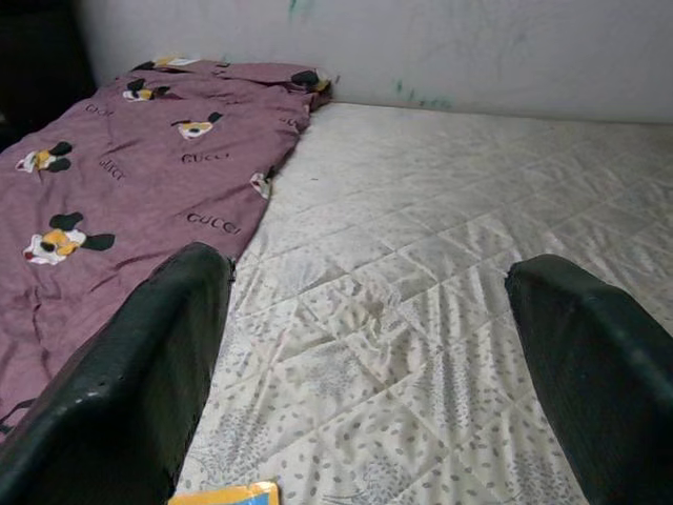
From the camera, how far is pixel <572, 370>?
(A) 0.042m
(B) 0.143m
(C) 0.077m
C
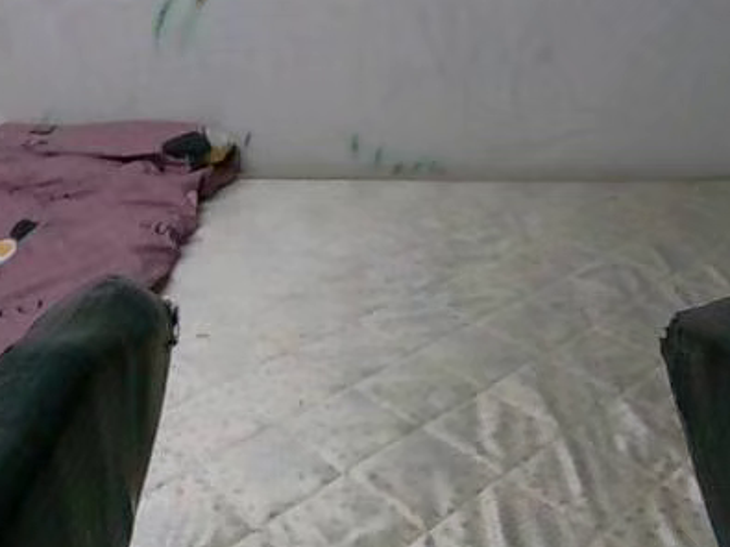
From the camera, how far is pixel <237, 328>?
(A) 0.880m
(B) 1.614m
A
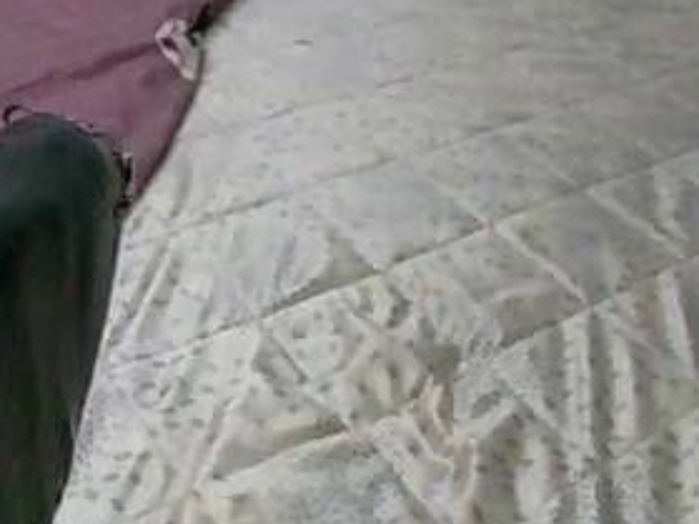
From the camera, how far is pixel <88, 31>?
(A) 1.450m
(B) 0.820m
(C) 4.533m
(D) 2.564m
B
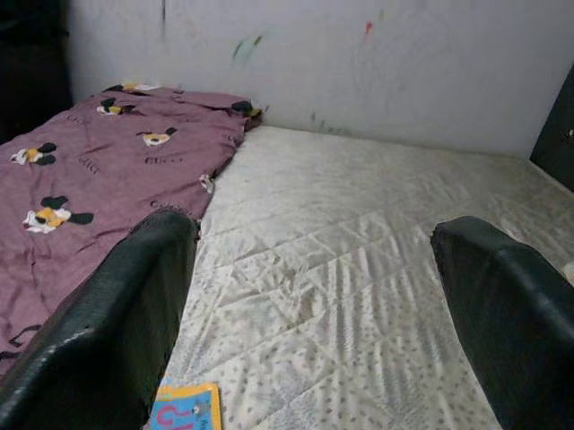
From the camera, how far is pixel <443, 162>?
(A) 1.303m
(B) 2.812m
A
